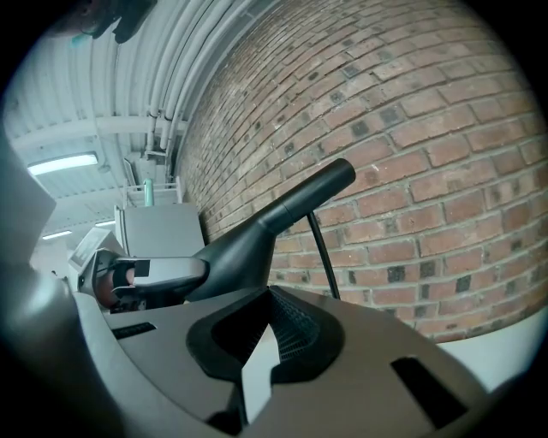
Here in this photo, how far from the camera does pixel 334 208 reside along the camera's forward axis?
30.9cm

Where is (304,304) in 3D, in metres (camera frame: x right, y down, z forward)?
(0.021, 0.054, 0.075)

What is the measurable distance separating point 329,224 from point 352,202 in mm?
82

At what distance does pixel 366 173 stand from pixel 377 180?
0.090ft

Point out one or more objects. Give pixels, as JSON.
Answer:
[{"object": "brick wall", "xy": [428, 128]}]

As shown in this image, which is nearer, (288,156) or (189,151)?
(288,156)

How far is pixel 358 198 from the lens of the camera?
26.6 centimetres

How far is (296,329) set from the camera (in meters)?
0.066

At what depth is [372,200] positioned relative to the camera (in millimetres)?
245

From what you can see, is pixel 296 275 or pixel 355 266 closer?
pixel 355 266

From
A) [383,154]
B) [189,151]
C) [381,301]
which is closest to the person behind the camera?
[383,154]

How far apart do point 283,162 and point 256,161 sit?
0.440 ft

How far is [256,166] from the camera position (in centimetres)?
47.6

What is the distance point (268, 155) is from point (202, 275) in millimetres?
426

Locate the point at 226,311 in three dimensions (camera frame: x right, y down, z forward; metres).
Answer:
(-0.026, 0.052, 0.064)

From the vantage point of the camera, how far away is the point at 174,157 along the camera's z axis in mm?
1661

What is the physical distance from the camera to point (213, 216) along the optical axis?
2.673 feet

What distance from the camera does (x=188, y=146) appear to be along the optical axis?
111.1 cm
